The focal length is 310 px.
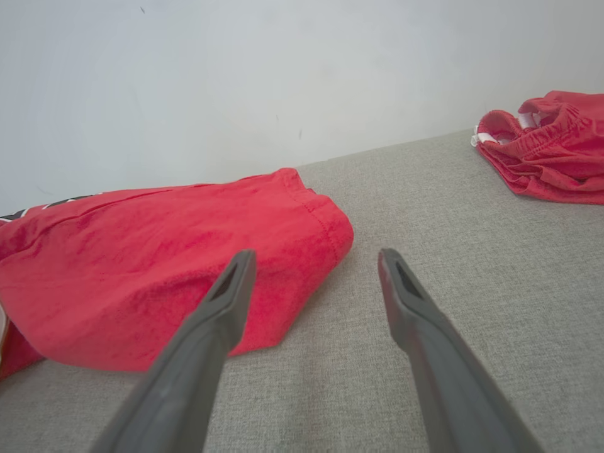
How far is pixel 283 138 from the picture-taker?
21.89 inches

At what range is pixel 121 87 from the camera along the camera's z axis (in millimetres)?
532

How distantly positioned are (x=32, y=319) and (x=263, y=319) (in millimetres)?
140

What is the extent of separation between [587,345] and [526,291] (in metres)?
0.038

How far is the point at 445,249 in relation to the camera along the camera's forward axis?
20.2cm

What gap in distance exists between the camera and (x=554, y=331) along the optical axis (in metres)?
0.143

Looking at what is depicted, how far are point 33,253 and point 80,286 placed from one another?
54 mm

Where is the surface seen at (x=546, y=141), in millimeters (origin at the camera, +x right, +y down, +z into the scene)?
(176, -62, 205)

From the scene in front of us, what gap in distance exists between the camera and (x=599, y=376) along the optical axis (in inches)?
4.82

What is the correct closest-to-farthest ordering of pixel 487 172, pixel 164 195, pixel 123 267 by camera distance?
1. pixel 123 267
2. pixel 164 195
3. pixel 487 172

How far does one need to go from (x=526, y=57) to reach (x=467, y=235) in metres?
0.436

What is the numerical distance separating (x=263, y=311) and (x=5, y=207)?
0.814 m

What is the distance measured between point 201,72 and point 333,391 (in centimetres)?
51.9

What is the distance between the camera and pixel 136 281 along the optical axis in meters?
0.182

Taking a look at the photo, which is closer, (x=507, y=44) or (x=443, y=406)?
(x=443, y=406)

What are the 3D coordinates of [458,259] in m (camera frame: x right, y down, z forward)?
(0.102, 0.022, 0.193)

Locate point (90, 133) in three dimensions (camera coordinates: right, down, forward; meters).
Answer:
(-0.385, -0.170, 0.582)

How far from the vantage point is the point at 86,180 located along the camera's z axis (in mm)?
637

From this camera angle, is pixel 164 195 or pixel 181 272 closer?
pixel 181 272

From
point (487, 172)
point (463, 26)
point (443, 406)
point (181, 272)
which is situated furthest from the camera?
point (463, 26)

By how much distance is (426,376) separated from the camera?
2.73 inches

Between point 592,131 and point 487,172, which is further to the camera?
point 487,172

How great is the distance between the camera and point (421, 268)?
0.642ft
